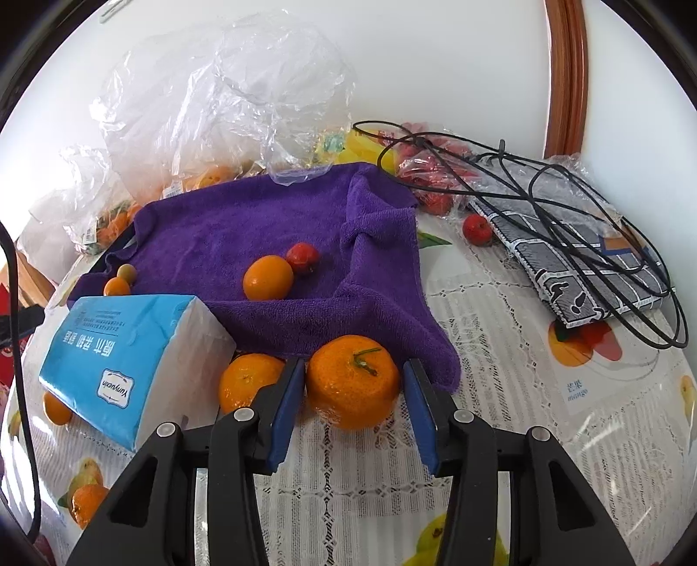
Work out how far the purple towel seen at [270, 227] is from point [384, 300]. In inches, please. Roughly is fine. about 7 inches
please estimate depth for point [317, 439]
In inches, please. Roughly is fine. about 5 inches
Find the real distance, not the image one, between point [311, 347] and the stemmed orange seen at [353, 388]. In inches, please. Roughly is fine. about 2 inches
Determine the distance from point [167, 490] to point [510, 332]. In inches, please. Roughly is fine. about 7 inches
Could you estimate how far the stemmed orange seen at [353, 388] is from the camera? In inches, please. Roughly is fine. about 4 inches
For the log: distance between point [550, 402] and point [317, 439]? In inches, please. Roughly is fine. about 5 inches
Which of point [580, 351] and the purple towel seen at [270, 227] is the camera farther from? the purple towel seen at [270, 227]
